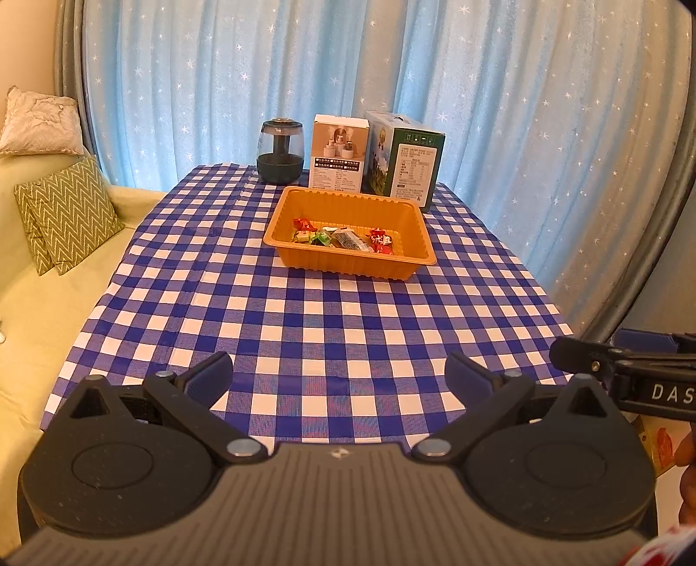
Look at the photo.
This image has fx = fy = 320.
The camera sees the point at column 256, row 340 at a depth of 408mm.
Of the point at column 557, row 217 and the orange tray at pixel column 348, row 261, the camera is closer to the orange tray at pixel column 348, row 261.
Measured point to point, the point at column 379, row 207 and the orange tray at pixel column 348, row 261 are 190mm apart.
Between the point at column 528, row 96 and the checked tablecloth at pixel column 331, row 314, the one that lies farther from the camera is the point at column 528, row 96.
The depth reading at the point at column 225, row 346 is 391mm.
